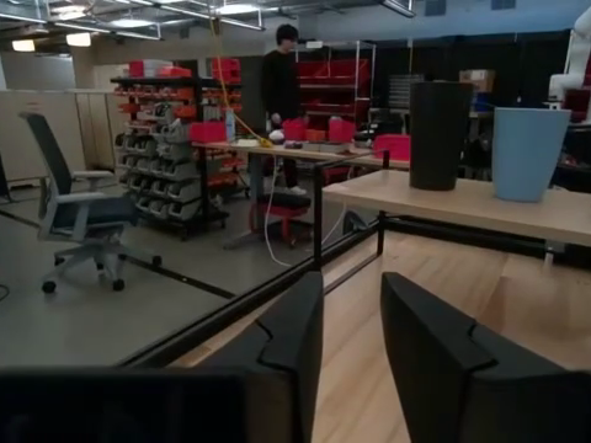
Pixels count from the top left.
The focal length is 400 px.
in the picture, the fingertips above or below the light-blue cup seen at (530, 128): below
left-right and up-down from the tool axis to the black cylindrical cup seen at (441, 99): 126 mm right, then 36 mm up
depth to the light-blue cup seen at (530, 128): 434 mm
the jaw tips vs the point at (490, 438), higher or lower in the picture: higher
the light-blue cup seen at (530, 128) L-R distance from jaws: 216 mm right
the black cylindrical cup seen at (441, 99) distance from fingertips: 411 mm
